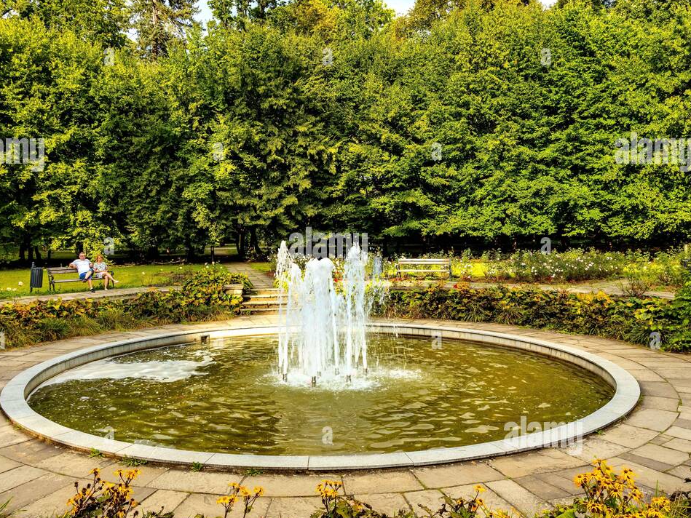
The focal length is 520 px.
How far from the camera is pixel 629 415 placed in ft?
20.8

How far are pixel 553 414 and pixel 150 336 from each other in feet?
27.2

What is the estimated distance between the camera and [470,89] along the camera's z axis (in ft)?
104

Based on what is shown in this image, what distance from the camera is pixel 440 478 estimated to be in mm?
4607

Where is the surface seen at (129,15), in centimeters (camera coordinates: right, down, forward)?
(-1771, -1993, 4286)

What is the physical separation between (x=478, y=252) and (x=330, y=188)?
9.76 meters

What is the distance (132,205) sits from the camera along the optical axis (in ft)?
95.3

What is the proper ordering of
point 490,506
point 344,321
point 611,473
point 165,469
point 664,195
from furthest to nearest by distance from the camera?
point 664,195
point 344,321
point 165,469
point 490,506
point 611,473

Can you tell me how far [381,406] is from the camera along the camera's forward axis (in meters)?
7.25

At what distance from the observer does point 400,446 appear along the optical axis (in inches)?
228

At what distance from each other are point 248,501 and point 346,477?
1.08 metres

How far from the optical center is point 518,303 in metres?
13.1

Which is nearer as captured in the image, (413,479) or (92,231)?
(413,479)

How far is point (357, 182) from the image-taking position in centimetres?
3134

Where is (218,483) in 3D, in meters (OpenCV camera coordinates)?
(-1.13, 2.00, 4.49)

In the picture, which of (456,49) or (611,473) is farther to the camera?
(456,49)

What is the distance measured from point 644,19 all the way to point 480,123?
37.3 ft

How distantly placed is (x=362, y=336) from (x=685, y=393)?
6.04 meters

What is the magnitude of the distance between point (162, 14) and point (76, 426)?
44618 mm

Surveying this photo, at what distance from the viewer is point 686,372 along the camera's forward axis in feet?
26.8

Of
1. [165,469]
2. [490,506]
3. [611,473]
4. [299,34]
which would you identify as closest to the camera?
[611,473]

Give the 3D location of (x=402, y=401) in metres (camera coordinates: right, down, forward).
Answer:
(0.82, 2.07, 7.43)

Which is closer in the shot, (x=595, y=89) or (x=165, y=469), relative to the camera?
(x=165, y=469)
